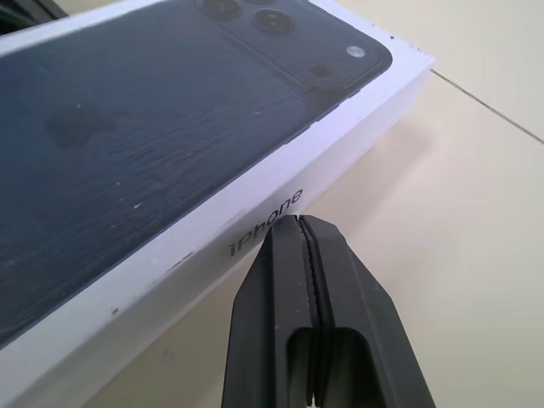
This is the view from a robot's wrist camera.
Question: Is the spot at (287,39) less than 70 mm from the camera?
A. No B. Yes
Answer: A

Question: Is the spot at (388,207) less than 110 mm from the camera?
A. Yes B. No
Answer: B

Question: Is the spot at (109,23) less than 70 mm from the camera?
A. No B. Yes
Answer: A

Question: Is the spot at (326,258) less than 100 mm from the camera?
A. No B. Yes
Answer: B

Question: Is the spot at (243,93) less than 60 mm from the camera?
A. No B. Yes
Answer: A

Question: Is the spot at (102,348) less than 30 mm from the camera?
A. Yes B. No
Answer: B

